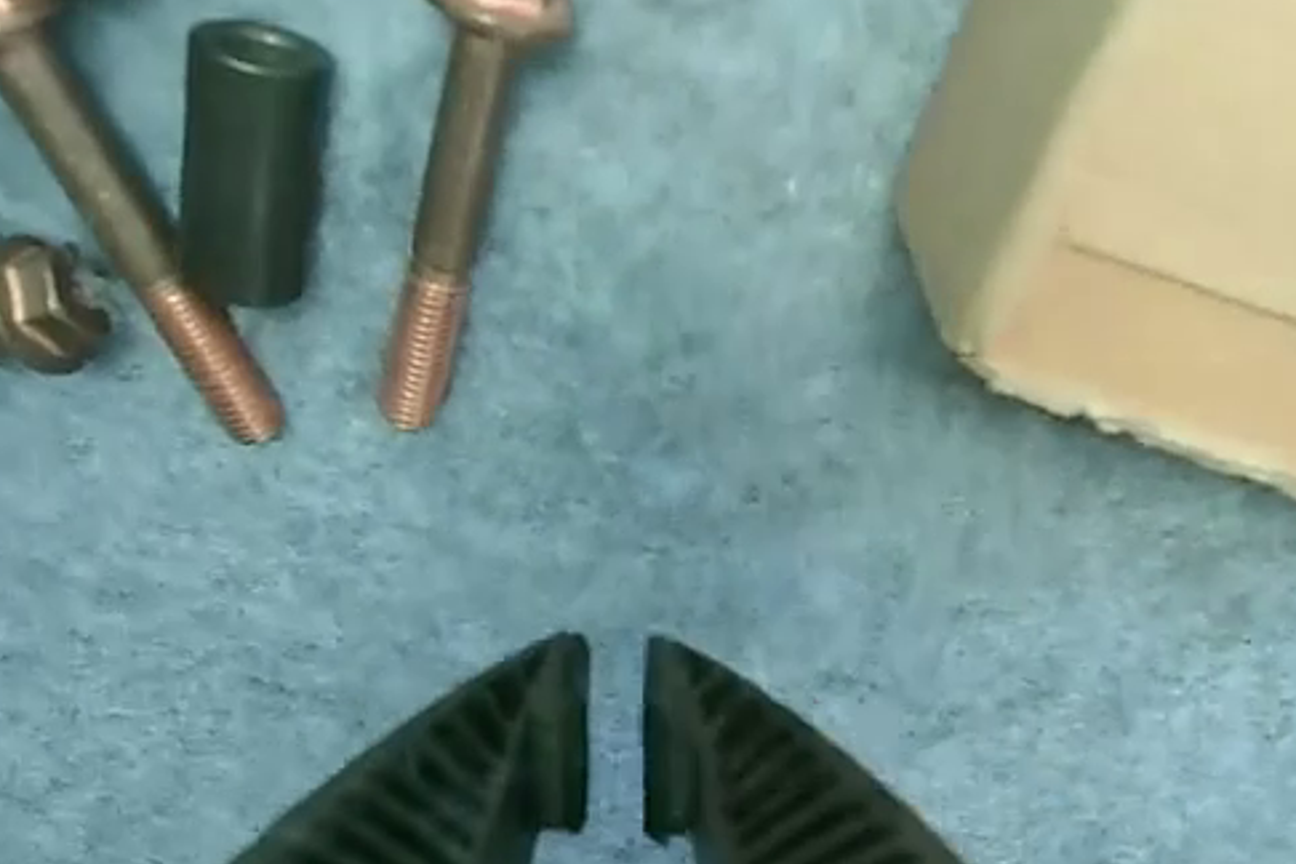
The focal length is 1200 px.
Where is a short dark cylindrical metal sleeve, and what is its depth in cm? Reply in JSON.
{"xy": [260, 81], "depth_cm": 15.0}
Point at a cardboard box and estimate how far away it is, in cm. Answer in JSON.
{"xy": [1196, 196], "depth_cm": 16.8}
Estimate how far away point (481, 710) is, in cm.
11.2
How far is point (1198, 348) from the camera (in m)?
0.156
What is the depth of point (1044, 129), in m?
0.118
